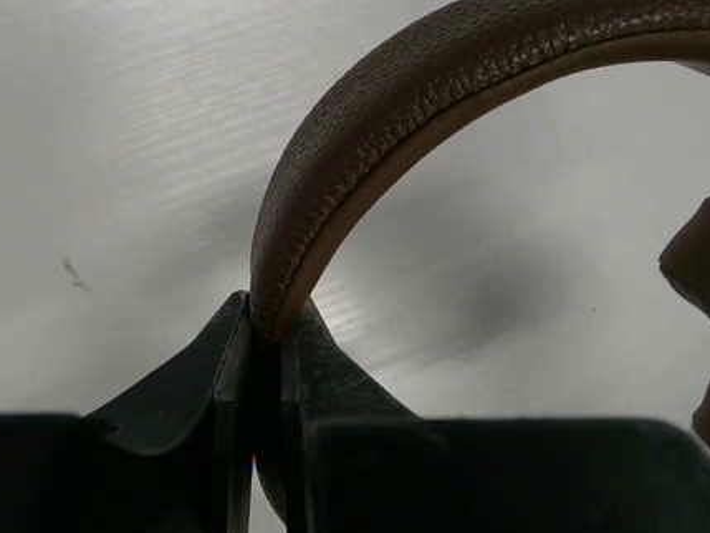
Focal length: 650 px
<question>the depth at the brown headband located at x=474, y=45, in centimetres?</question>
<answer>Around 10.7 cm.</answer>
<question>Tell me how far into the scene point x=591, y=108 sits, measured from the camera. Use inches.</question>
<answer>Around 10.6 in.</answer>
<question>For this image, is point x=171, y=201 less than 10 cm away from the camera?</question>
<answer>No.</answer>
